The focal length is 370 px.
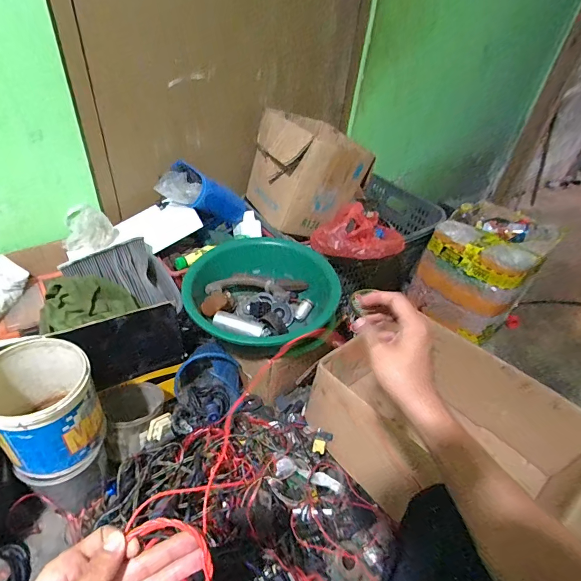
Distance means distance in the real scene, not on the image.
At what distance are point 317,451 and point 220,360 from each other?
1.060 feet

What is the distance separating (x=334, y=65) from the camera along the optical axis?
1236 mm

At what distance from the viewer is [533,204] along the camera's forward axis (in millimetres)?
2425

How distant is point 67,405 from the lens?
55.7 cm

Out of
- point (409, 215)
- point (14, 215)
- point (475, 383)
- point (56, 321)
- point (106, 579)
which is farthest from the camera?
point (409, 215)

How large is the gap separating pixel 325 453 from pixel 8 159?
0.984m

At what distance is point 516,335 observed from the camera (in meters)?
1.254

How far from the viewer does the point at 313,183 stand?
1017 mm

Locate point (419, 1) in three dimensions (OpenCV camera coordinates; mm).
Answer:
(428, -988, 1431)

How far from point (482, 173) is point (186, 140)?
5.612 ft

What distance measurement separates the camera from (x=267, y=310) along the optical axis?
2.982 feet

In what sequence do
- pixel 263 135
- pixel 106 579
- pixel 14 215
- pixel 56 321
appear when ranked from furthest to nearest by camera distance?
pixel 263 135, pixel 14 215, pixel 56 321, pixel 106 579

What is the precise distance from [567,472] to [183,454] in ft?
2.802

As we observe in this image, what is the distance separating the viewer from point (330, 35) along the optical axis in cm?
117.0

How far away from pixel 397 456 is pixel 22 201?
3.317 ft

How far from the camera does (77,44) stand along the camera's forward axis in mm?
791

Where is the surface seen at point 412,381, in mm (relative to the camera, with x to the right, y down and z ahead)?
(119, 94, 383)

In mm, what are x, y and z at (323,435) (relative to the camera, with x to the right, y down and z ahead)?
(70, 331, 833)

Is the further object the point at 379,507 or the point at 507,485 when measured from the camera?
the point at 379,507

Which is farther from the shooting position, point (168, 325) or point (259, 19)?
point (259, 19)

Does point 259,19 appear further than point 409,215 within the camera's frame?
No

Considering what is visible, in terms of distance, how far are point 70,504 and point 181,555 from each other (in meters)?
0.657

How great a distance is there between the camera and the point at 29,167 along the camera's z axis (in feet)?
2.705
